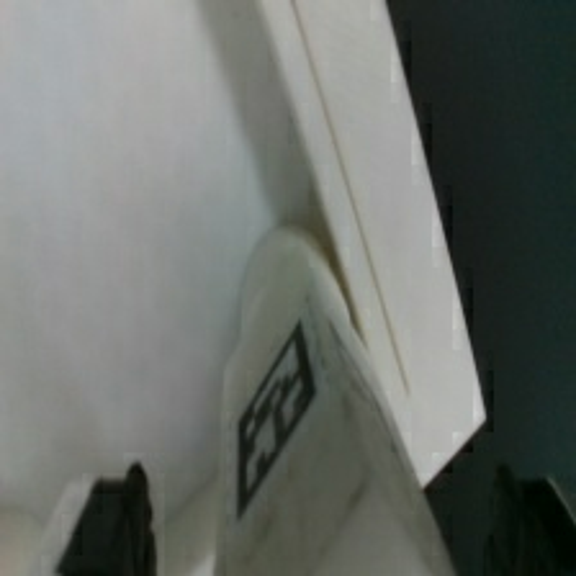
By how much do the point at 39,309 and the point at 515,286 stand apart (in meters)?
0.170

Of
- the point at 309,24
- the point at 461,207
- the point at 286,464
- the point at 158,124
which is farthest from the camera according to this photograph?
the point at 461,207

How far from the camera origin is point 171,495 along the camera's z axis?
150 millimetres

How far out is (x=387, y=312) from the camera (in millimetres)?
120

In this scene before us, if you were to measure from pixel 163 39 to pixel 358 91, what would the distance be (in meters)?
0.061

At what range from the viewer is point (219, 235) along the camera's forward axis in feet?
0.448

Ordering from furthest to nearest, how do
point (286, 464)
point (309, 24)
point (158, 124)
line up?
point (158, 124), point (309, 24), point (286, 464)

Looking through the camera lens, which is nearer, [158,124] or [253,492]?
[253,492]

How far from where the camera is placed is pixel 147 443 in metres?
0.146

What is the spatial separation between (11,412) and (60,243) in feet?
0.128

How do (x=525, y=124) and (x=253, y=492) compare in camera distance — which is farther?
(x=525, y=124)

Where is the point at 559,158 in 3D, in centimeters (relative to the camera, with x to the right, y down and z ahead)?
(9.8, -2.6, 15.0)

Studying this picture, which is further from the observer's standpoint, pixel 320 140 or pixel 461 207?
pixel 461 207

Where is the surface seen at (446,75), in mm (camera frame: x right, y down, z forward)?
(53, -40, 139)

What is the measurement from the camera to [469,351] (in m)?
0.127

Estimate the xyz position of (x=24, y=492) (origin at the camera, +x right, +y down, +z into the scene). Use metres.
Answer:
(-0.094, 0.041, 0.143)

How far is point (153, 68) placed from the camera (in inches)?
4.92

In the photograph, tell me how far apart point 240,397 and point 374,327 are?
0.045 metres

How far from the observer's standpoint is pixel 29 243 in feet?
0.424

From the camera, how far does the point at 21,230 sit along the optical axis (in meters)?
0.128

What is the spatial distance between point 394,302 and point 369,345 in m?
0.011

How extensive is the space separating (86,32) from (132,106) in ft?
0.056

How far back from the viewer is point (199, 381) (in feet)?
0.473
